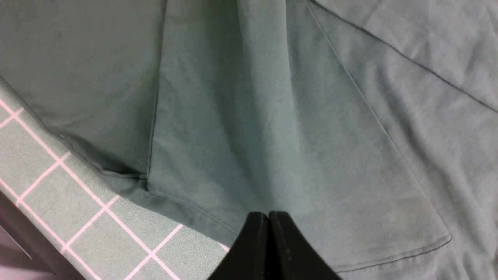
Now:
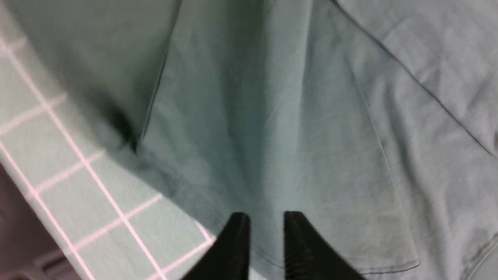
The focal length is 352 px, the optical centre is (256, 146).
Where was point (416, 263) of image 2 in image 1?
[447, 238]
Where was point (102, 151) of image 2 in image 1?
[118, 193]
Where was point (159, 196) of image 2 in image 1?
[180, 226]
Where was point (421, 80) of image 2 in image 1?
[411, 56]
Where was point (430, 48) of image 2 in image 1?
[414, 22]
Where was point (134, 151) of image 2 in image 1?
[146, 190]
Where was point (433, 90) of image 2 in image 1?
[427, 63]
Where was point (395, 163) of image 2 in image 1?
[403, 144]
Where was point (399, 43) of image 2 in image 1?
[381, 24]
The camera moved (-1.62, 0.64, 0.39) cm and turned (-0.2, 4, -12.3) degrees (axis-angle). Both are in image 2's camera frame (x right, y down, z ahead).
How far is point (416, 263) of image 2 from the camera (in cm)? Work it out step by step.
Match in image 1: (447, 238)
Lens distortion: small
Without the rotation = (447, 238) rotated by (0.2, -4, 12.3) degrees = (394, 268)
Parallax in x = 394 - 416 = -22 px
Pixels from centre = 394 - 256 = 138 px
Depth = (focal length * move right - pixels from centre * move ahead) / parallax = (352 * (-1.62) - 138 * 0.39) / (-22) = (-570.24 - 53.82) / (-22) = -624.06 / (-22) = 28.4 cm
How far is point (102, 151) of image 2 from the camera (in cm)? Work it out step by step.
Match in image 1: (118, 193)
Lens distortion: small
Without the rotation = (118, 193) rotated by (0.2, -4, 12.3) degrees = (82, 159)
Parallax in x = 82 - 102 = -20 px
Pixels from centre = 82 - 256 = -174 px
Depth = (focal length * move right - pixels from centre * move ahead) / parallax = (352 * (-1.62) - (-174) * 0.39) / (-20) = (-570.24 - (-67.86)) / (-20) = -502.38 / (-20) = 25.1 cm
